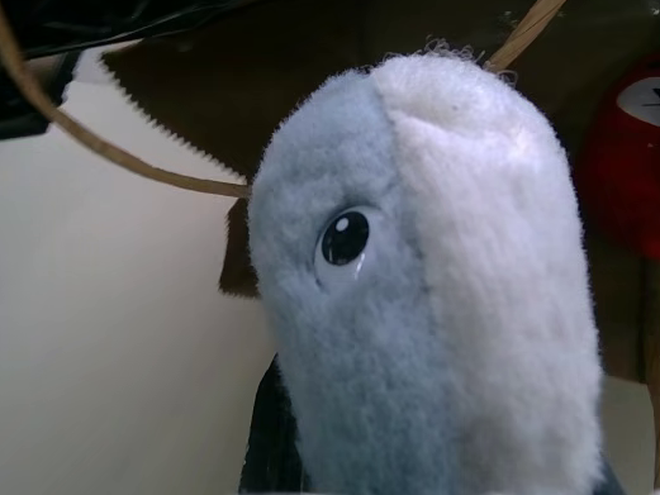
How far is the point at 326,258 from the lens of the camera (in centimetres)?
6.3

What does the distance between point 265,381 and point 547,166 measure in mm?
47

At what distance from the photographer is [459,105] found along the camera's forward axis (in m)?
0.060

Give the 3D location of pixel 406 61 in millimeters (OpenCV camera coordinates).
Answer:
(10, -25, 65)

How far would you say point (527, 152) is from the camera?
0.059m

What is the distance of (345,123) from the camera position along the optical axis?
0.062 metres

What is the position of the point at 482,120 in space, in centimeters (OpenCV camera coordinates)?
(1.8, -1.5, 5.9)

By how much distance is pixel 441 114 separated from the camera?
59 mm

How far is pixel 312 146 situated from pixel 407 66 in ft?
0.053

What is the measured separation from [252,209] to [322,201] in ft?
0.039

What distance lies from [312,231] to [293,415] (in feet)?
0.078

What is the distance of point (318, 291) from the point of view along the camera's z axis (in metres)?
0.062

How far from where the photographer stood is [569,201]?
61 mm

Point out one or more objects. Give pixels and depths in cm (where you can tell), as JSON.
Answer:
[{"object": "red plush toy", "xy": [646, 147]}, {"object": "grey-blue toy", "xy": [444, 298], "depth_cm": 5.4}]

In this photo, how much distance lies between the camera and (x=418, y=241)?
0.055 m
